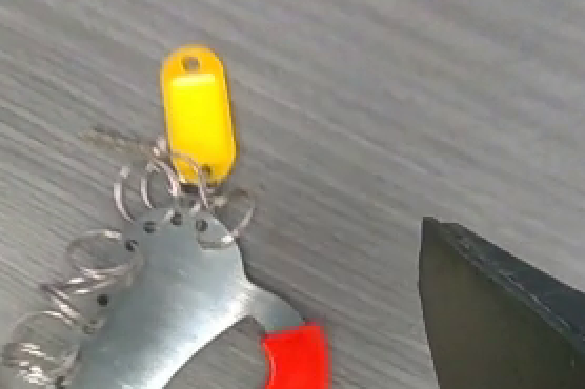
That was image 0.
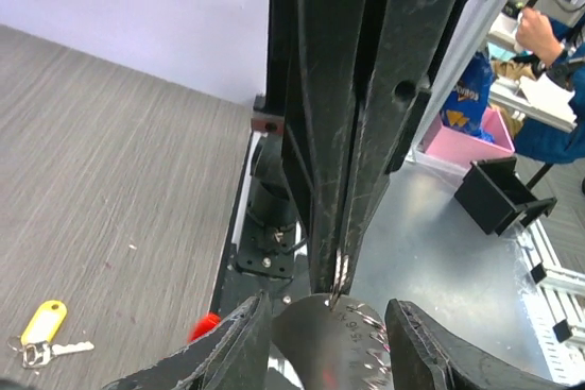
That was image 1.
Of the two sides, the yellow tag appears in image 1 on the left.
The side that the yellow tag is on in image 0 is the left.
